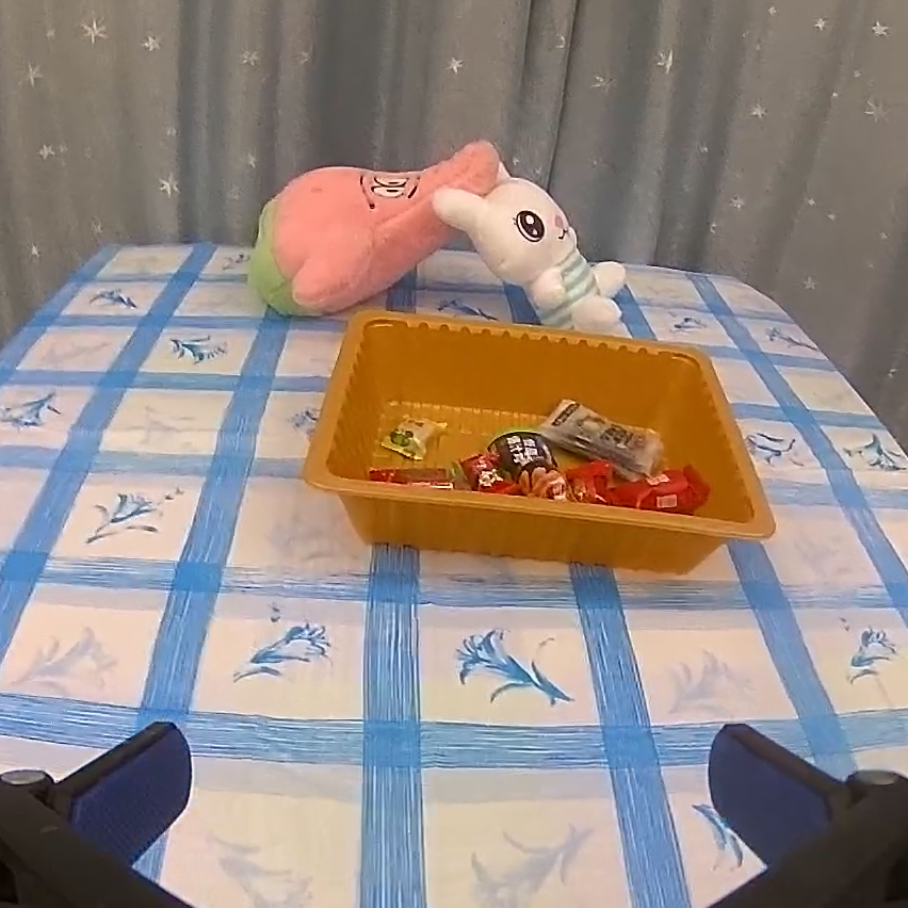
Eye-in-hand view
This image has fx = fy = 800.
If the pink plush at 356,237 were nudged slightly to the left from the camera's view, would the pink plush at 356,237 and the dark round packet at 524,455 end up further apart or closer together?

further apart

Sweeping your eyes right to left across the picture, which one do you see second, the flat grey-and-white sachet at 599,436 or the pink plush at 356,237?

the pink plush

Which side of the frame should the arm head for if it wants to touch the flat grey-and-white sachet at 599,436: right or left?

right

